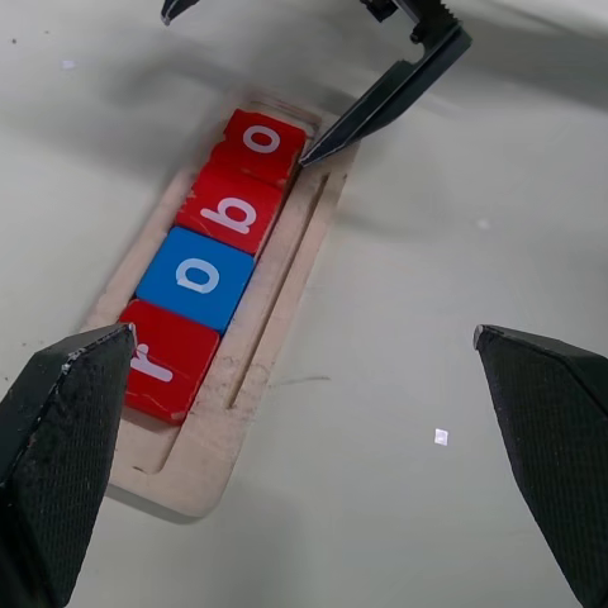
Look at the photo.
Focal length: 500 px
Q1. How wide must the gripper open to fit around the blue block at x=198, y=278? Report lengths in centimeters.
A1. approximately 3.1 cm

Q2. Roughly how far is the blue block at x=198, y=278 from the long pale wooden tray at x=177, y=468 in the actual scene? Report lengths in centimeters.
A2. approximately 6.0 cm

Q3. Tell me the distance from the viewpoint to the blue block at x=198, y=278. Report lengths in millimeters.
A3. approximately 166 mm

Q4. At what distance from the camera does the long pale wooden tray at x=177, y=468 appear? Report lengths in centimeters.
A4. approximately 14.3 cm

